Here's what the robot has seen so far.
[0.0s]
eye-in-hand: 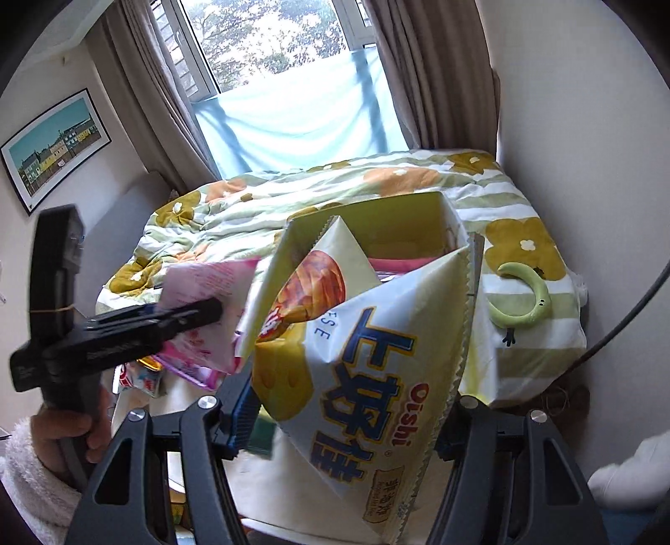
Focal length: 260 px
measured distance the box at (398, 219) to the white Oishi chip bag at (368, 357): 0.36 metres
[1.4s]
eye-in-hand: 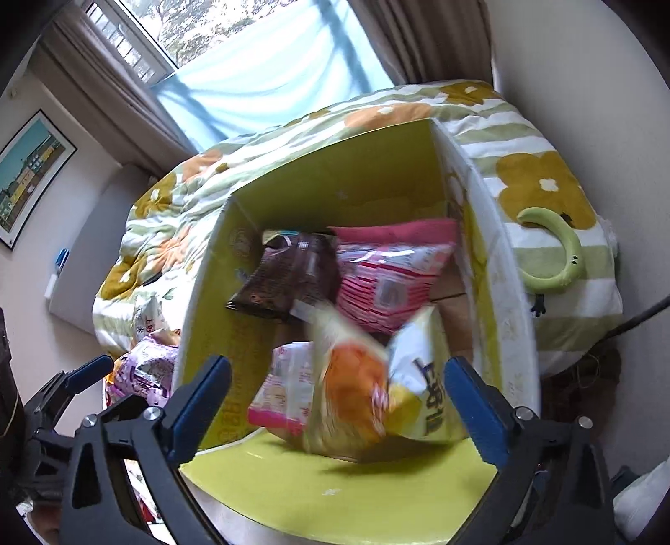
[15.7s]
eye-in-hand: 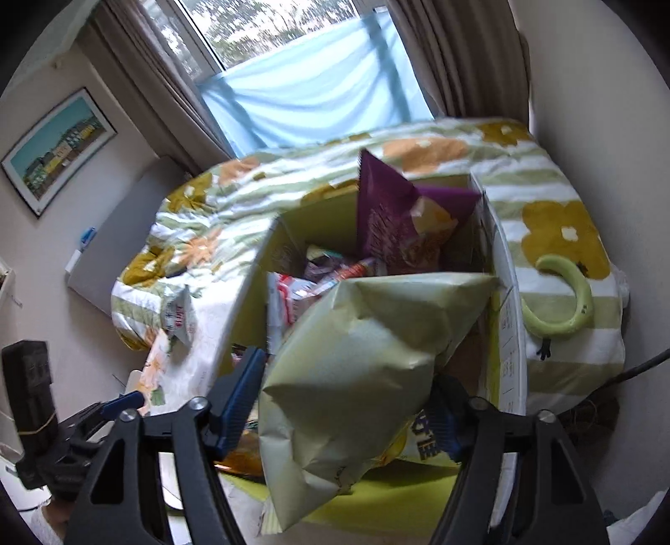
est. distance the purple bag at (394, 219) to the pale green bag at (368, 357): 0.17 metres
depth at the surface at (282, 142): 1.44 metres
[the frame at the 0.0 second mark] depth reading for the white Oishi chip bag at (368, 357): 0.07 metres
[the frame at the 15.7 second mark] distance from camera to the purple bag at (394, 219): 0.22 metres
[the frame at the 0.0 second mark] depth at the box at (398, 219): 0.39 metres
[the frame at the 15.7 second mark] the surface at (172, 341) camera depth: 0.47 metres
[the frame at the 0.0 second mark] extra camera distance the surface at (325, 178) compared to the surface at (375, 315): 1.02 metres
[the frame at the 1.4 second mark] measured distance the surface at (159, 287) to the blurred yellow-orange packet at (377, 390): 1.02 metres
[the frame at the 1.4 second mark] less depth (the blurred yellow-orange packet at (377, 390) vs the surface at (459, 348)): the blurred yellow-orange packet at (377, 390)
